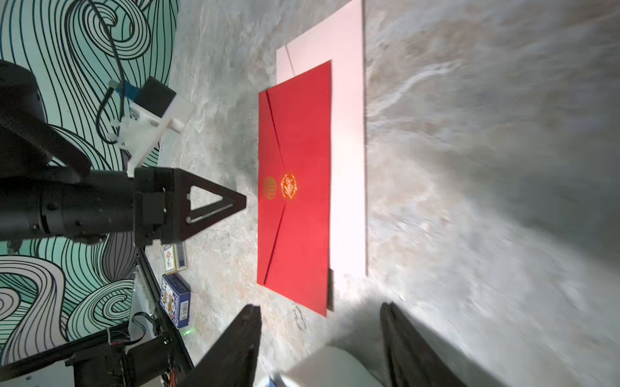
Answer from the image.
**State which side of the image the box at column 175, row 296 should be moved toward to align with the gripper.**
right

**What depth direction, closer to the camera or farther from it, takes the pink envelope at column 332, row 42 to the box at column 175, row 296?**
farther

**From the camera's view, to reach the box at column 175, row 296, which way must the pink envelope at column 332, row 42 travel horizontally?**
left

